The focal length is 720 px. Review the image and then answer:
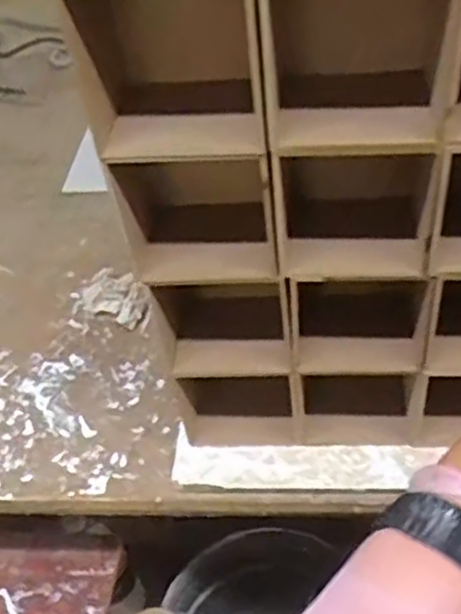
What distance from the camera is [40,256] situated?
98.0cm

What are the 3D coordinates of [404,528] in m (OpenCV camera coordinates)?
(0.073, 0.093, 0.293)

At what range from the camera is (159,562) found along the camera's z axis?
51.18 inches

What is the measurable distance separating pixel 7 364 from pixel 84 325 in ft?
0.323

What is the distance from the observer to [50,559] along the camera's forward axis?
33.87 inches

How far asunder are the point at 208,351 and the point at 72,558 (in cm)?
37.5

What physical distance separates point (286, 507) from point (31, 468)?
262 mm

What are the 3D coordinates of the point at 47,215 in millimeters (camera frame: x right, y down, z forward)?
(-256, -127, 1032)

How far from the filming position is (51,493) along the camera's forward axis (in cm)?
70.8

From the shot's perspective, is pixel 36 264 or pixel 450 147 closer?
pixel 450 147

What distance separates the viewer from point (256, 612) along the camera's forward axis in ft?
3.674

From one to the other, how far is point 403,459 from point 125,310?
1.222ft

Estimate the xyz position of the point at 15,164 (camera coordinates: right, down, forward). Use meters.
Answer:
(-0.332, -0.219, 1.148)

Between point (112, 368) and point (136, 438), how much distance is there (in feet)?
0.345

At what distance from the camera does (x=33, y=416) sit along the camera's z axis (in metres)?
0.781

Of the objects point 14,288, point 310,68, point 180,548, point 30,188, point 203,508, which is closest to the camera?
point 310,68

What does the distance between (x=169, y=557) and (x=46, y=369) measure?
0.611 meters

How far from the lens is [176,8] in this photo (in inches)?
18.94

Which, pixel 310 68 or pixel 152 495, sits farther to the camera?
pixel 152 495

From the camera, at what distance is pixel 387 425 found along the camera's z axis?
69.7 cm

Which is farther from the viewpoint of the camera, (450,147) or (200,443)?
(200,443)

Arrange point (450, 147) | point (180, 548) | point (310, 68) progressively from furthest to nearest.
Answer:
point (180, 548), point (310, 68), point (450, 147)

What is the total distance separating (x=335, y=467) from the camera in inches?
26.71
